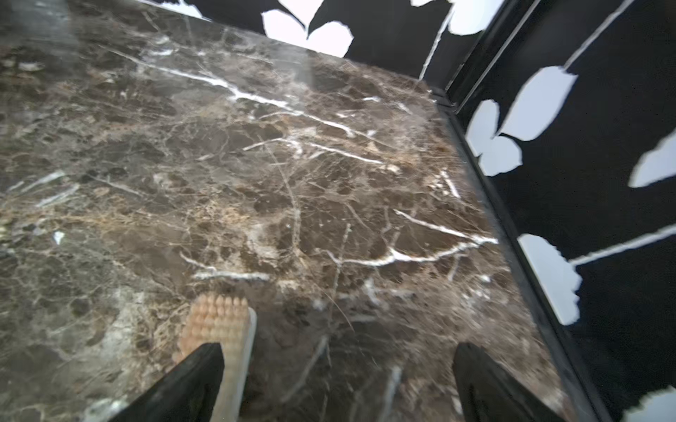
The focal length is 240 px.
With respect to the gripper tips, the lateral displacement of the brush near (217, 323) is 6.2 centimetres left.
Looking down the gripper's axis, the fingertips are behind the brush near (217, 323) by 2.4 centimetres.
